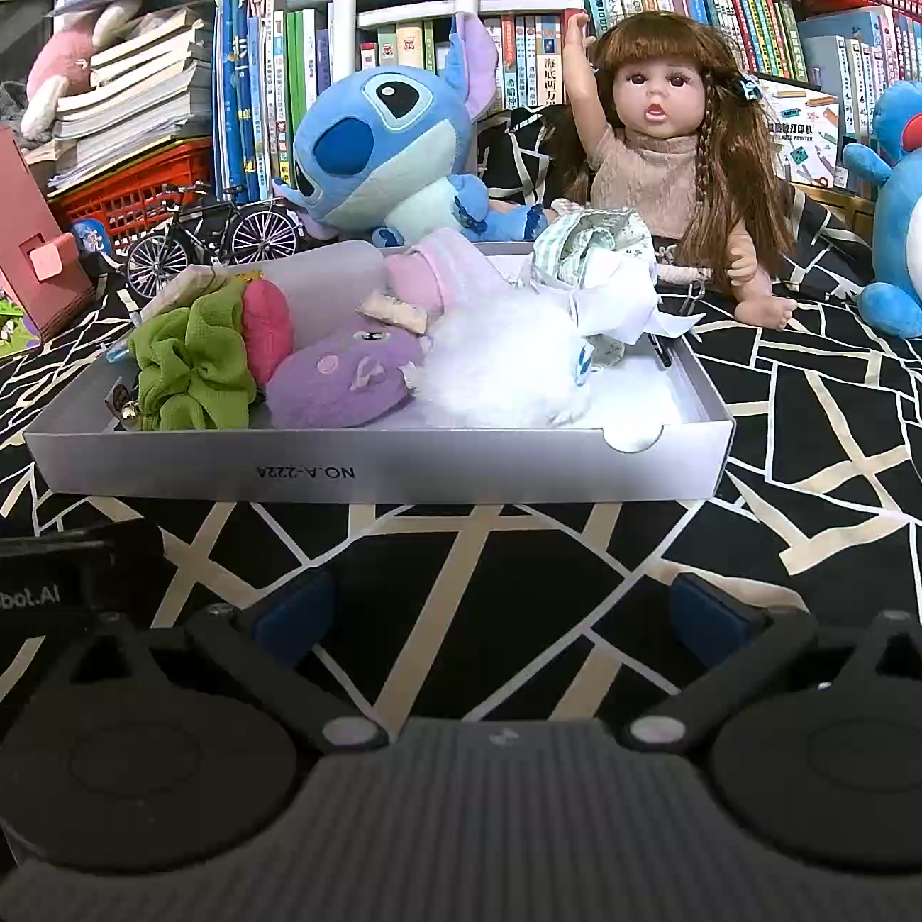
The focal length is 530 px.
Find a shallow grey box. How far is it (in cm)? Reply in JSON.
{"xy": [385, 472], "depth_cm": 17.6}
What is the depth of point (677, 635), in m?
0.13
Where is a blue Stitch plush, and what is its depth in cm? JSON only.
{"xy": [385, 150], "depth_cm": 31.1}
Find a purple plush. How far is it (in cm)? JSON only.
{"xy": [342, 384], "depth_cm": 19.6}
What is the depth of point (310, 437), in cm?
16.6
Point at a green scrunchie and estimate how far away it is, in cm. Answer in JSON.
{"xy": [190, 373], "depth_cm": 19.3}
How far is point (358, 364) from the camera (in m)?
0.20
